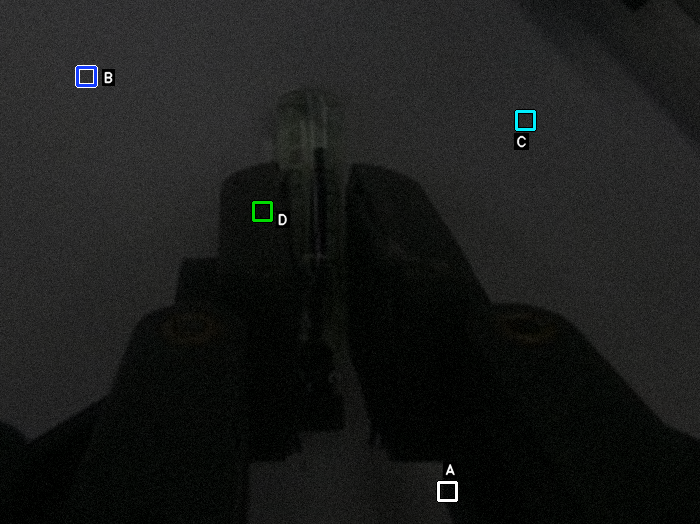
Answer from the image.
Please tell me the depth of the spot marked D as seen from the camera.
8.7 cm
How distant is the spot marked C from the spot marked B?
7.4 cm
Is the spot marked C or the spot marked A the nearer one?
the spot marked A
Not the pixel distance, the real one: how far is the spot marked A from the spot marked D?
4.0 cm
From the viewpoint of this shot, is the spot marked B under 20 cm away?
yes
